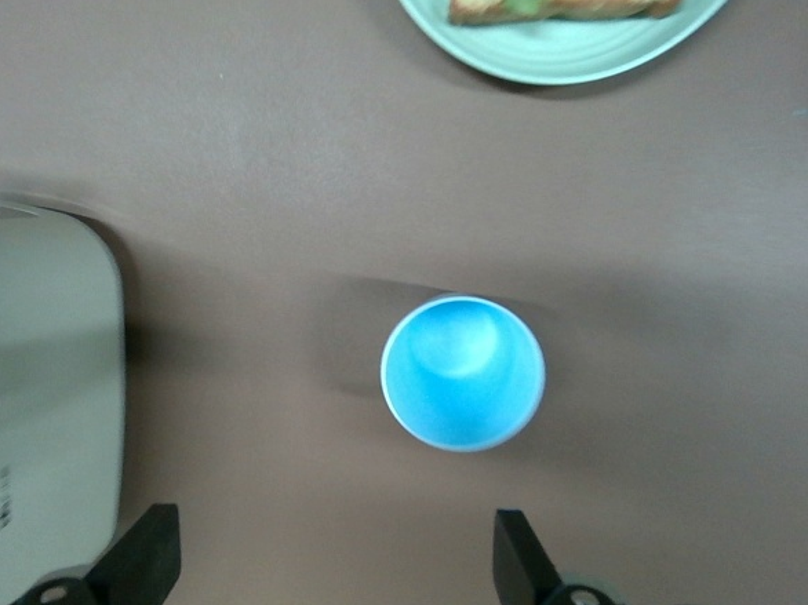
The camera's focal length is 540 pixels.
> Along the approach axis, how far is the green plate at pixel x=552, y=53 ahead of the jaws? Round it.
Something like 14 cm.
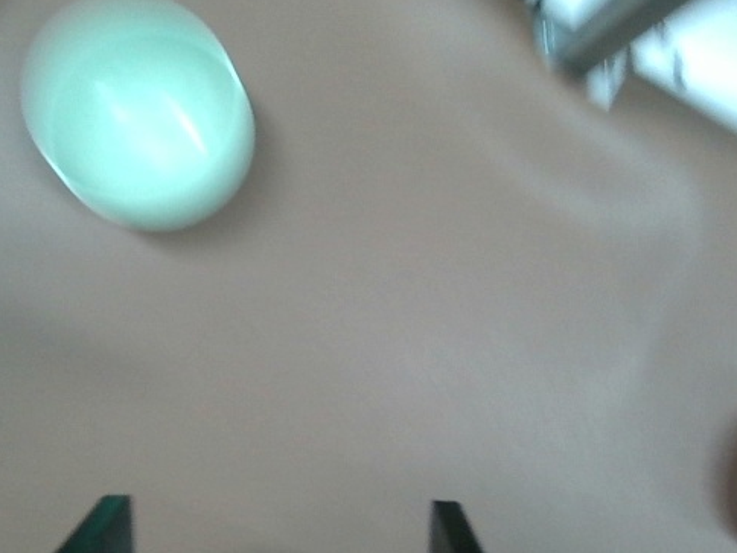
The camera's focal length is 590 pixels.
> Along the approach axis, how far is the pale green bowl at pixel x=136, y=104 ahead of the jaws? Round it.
Something like 27 cm.
